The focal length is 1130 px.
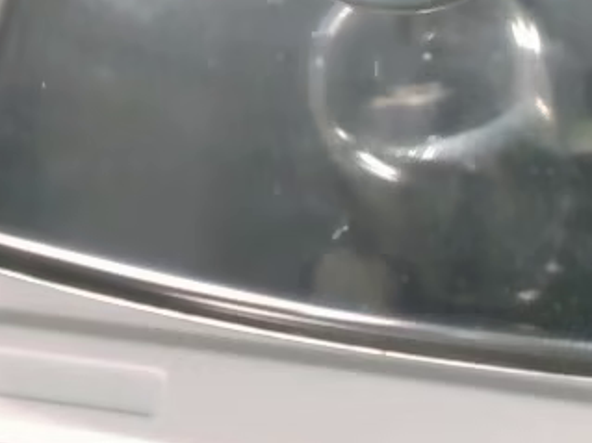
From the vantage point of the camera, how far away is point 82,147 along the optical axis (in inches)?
8.19

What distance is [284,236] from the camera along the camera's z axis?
0.196m

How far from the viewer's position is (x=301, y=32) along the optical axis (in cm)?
21.0

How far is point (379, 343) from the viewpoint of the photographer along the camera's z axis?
0.184 metres

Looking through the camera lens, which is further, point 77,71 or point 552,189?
point 77,71

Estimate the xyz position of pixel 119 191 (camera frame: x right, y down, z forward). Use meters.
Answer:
(-0.032, -0.005, 0.204)

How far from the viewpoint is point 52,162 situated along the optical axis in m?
0.208

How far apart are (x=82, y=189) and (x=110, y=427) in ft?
0.141

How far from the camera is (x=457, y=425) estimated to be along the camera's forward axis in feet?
0.644

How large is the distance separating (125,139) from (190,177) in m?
0.015

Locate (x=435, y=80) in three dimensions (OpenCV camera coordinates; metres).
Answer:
(0.025, -0.025, 0.203)

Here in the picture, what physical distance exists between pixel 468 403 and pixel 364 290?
0.028m

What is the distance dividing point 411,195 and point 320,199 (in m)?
0.016

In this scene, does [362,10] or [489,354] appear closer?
[489,354]

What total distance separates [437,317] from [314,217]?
2.8cm

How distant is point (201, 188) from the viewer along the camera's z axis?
0.202m

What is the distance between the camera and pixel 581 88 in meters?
0.198

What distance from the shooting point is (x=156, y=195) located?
0.664 feet

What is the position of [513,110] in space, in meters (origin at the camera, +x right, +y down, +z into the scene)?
(0.038, -0.020, 0.198)

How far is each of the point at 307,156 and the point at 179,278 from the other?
3.1 centimetres
